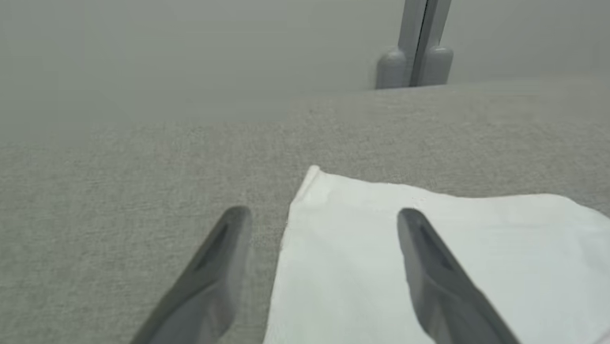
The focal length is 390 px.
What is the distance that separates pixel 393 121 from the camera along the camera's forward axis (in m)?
0.216

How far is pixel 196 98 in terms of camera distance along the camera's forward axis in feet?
1.781

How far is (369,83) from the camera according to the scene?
550 mm

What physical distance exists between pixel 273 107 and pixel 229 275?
0.161m

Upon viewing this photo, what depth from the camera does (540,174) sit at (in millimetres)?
176

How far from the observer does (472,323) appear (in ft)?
0.222

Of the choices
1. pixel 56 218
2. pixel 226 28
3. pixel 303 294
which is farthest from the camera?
pixel 226 28

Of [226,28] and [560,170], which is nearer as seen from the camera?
[560,170]

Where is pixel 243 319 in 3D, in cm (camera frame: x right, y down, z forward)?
(-2.1, 5.1, 13.4)

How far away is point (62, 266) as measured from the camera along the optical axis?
0.515ft

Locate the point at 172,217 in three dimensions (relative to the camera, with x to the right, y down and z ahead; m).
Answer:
(-0.057, 0.020, 0.173)

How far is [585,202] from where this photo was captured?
16.2 centimetres

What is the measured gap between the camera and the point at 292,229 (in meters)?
0.160

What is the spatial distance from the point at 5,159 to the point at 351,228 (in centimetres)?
18.8

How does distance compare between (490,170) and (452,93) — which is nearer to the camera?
(490,170)

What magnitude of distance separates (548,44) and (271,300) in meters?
0.582

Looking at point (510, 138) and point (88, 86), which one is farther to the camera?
point (88, 86)

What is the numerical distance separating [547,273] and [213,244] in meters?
0.126

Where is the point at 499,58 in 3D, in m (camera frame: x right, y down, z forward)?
(0.281, -0.163, 0.545)

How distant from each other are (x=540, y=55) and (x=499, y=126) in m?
0.436

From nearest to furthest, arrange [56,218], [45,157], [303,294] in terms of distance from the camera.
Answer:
[303,294] < [56,218] < [45,157]

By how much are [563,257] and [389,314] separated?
7.6 centimetres

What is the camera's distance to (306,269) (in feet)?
0.473
